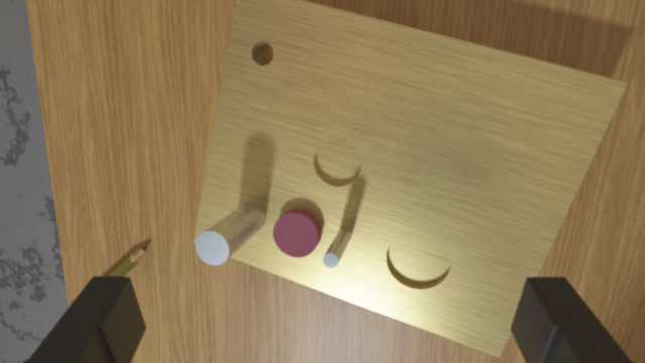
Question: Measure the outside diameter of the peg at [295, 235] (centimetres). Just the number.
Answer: 3

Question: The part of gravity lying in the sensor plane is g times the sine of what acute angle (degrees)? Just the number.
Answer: 20

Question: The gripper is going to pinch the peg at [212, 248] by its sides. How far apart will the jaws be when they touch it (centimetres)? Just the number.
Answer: 2

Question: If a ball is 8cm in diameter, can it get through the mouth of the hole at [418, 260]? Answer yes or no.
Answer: No.

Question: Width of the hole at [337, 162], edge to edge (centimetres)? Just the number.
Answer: 3

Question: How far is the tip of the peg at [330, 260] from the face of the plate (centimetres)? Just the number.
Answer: 4

